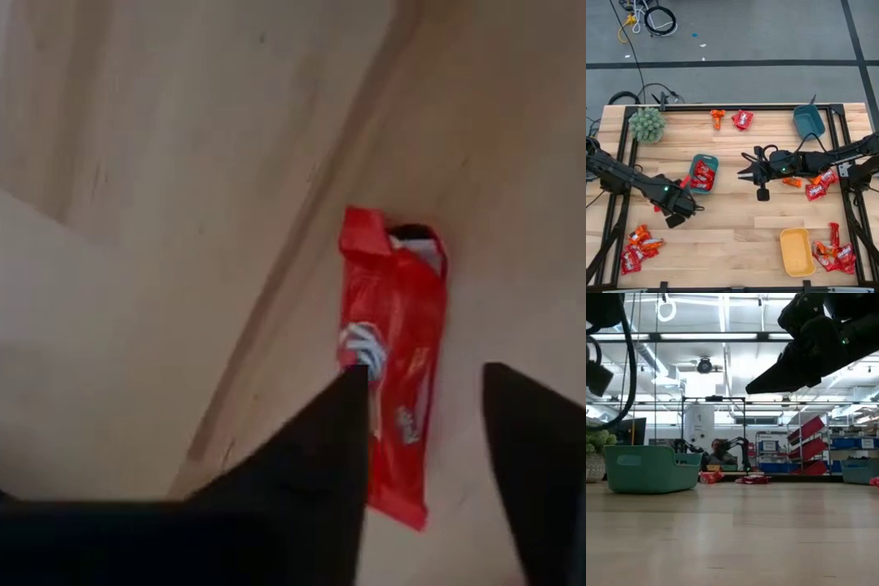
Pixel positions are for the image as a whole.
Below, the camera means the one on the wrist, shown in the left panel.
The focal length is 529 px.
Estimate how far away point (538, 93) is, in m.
0.119
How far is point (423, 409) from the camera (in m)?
0.133
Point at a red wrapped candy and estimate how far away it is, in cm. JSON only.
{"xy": [392, 309], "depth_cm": 12.5}
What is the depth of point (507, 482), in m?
0.091
